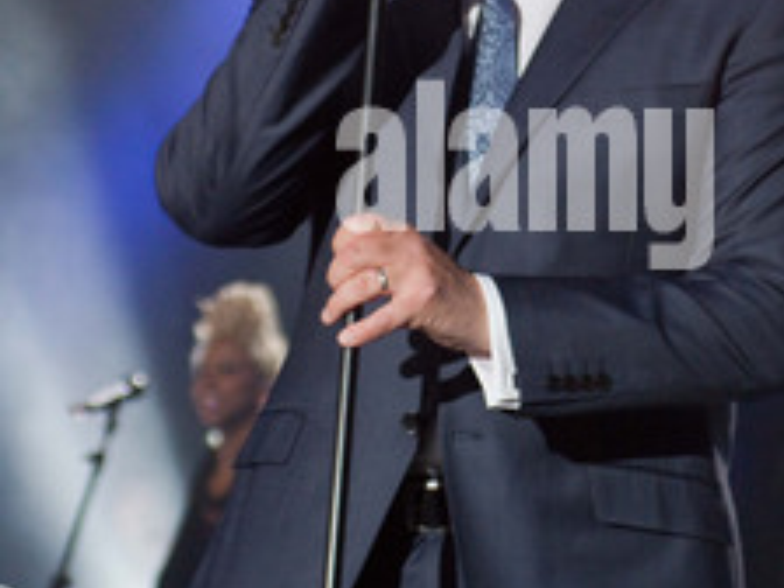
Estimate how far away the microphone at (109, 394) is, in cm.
448.4
